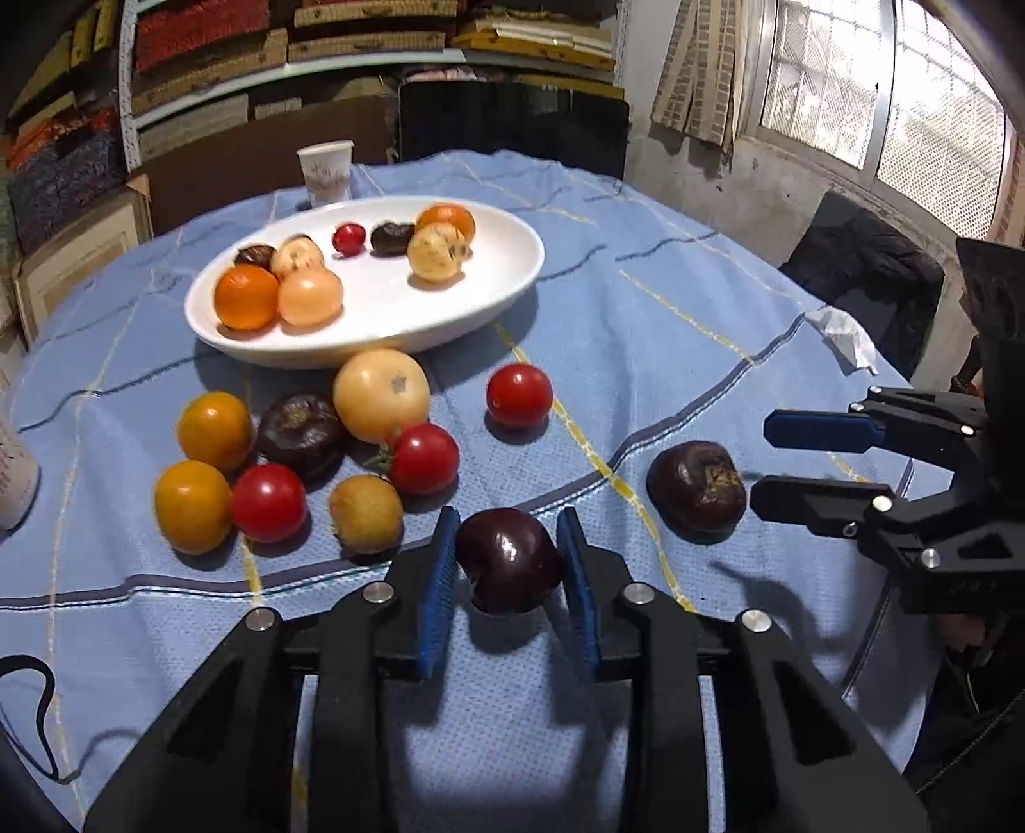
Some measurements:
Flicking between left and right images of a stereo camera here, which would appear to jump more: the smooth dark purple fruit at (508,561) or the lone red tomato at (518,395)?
the smooth dark purple fruit

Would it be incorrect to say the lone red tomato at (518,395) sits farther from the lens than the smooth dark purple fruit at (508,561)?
no

